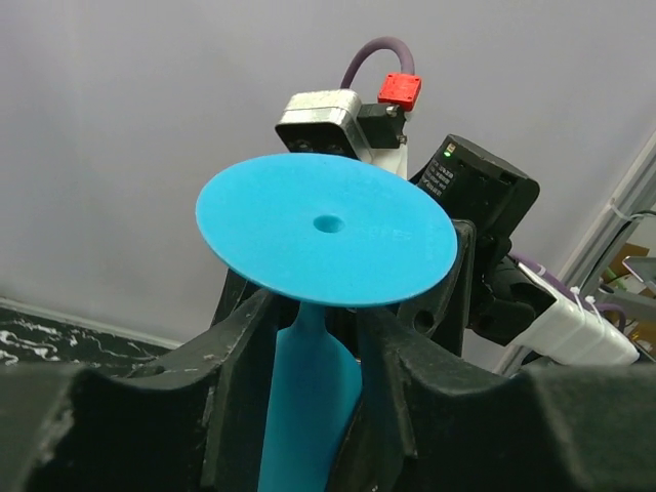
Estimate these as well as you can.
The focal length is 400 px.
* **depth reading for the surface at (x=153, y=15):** 494 mm.
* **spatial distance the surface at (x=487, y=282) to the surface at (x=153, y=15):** 500 mm.
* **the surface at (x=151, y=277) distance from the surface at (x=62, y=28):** 397 mm.
